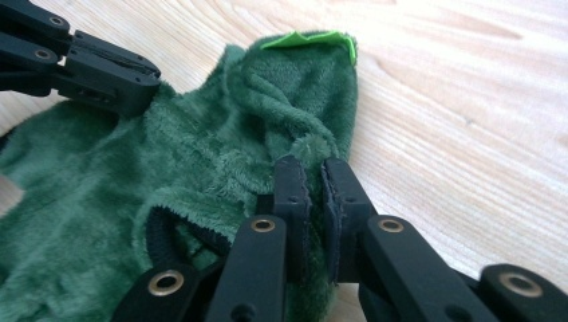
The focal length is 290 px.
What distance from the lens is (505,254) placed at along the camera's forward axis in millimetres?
110

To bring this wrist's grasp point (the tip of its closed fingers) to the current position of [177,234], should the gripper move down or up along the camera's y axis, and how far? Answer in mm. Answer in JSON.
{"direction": "down", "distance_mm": 18}

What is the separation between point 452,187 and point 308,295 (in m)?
0.082

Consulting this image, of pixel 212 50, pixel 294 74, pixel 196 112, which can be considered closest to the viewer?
pixel 294 74

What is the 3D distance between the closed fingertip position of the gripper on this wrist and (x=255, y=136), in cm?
3.3

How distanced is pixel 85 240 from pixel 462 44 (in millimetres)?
201

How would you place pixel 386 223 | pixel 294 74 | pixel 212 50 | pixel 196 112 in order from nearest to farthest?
pixel 386 223
pixel 294 74
pixel 196 112
pixel 212 50

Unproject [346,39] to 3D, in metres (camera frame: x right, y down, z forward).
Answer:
(0.026, -0.050, 0.121)

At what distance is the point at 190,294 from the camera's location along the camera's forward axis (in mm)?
53

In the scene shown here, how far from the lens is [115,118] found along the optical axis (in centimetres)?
15.7

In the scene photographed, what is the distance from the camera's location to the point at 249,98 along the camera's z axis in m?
0.124

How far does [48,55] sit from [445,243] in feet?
0.587

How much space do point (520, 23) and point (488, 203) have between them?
0.111 m

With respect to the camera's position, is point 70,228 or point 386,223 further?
point 70,228

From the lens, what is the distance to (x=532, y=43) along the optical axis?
0.152 meters

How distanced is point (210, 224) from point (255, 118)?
0.189ft

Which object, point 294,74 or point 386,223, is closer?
point 386,223

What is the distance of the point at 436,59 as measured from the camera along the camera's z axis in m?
0.158

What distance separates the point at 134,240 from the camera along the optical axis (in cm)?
10.1

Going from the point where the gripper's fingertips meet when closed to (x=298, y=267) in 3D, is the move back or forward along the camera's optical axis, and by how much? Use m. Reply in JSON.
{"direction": "back", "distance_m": 0.036}

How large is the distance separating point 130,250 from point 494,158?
0.152 m

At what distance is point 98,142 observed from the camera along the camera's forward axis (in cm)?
14.7

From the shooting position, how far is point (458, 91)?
0.479ft

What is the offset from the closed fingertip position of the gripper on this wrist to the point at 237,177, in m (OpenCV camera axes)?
(-0.025, -0.001, -0.010)

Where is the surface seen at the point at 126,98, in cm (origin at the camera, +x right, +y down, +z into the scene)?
(-7.2, -2.8, 13.3)

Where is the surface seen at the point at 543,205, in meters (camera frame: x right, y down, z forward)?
(0.104, 0.018, 0.115)
